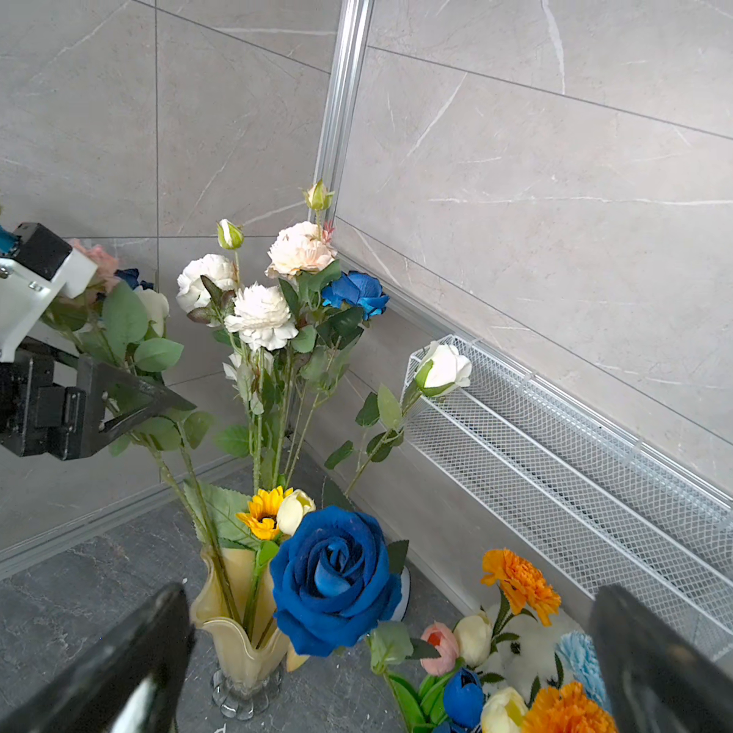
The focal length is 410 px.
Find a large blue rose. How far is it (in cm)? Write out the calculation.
Position in the image: (337, 589)
Opposite edges: (275, 601), (388, 557)
Span in pixels = √((388 - 275)² + (601 - 557)²) = 121 px
True span ≈ 6.1 cm
Depth = focal length · true span / span in pixels = 410 · 6.1 / 121 = 20.7 cm
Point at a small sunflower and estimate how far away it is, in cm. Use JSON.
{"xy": [259, 517], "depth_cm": 46.1}
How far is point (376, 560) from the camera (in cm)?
21.7
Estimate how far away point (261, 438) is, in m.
0.462
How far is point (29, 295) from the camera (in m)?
0.288
